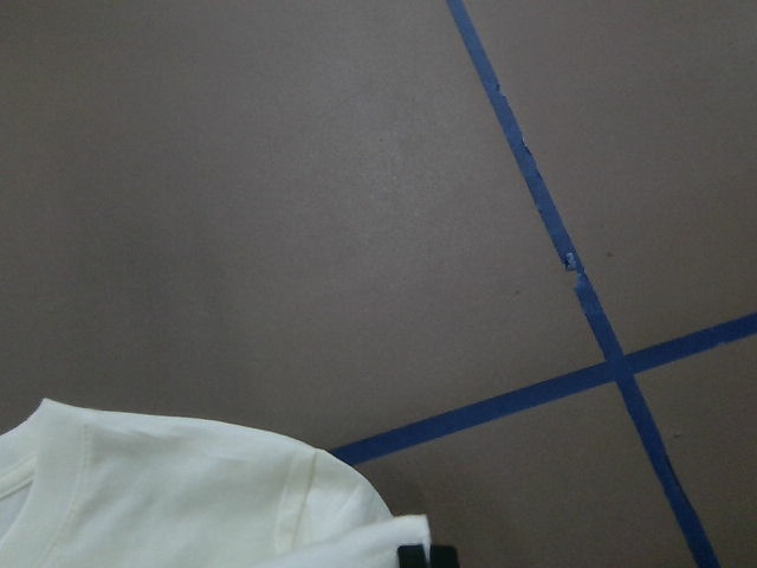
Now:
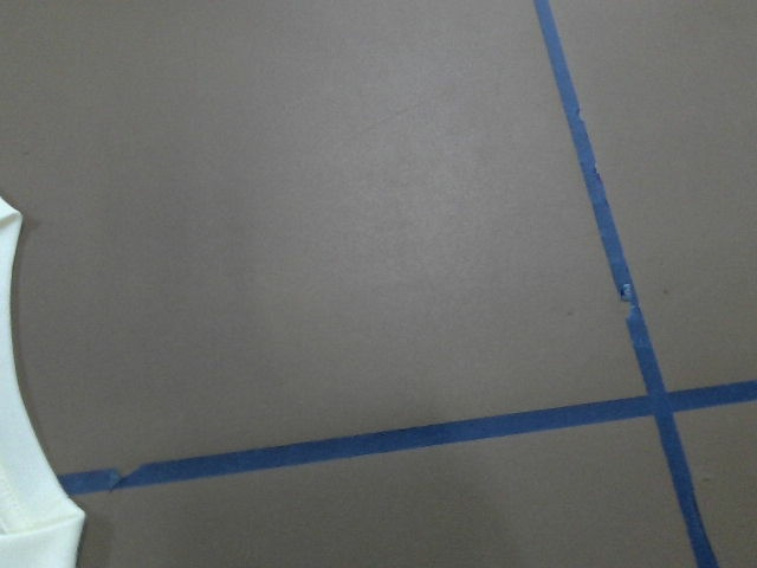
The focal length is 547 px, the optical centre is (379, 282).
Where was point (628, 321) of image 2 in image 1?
[577, 290]
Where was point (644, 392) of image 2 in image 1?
[602, 359]
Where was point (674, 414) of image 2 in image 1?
[635, 376]
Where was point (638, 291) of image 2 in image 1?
[582, 259]
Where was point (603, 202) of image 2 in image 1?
[536, 175]
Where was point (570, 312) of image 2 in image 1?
[518, 291]
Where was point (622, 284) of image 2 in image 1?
[566, 254]
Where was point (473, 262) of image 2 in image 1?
[415, 256]
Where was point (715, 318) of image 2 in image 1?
[661, 273]
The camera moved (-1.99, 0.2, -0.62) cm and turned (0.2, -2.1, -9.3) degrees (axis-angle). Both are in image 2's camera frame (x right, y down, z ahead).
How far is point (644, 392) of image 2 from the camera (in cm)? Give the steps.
Match in image 1: (602, 359)
Lens distortion: small
Without the rotation = (602, 359) rotated by (-0.2, 2.1, 9.3) degrees = (610, 399)
Parallax in x = 610 − 644 = -34 px
Pixels from centre = 610 − 379 = 231 px
Depth = (focal length × move right − pixels from centre × move ahead) / parallax = (547 × (-1.99) − 231 × (-0.62)) / (-34) = (-1088.53 − (-143.22)) / (-34) = -945.31 / (-34) = 27.8 cm
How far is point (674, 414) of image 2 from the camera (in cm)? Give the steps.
Match in image 1: (635, 376)
Lens distortion: small
Without the rotation = (635, 376) rotated by (-0.2, 2.1, 9.3) degrees = (641, 422)
Parallax in x = 641 − 674 = -33 px
Pixels from centre = 641 − 379 = 262 px
Depth = (focal length × move right − pixels from centre × move ahead) / parallax = (547 × (-1.99) − 262 × (-0.62)) / (-33) = (-1088.53 − (-162.44)) / (-33) = -926.09 / (-33) = 28.1 cm
